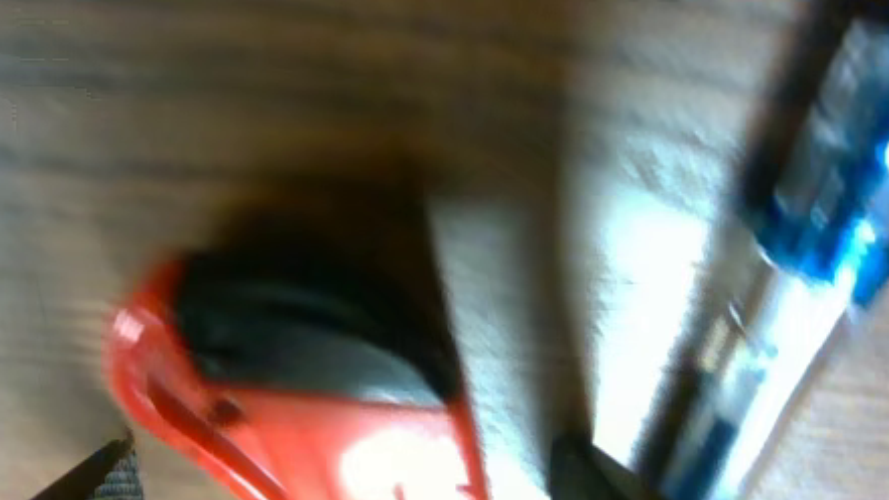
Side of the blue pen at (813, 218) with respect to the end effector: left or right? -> Right.
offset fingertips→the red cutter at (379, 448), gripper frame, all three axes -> Right 4mm, up 15mm, back 11mm.
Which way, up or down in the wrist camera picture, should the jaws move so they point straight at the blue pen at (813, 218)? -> Up.
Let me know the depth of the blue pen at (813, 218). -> About 66mm.
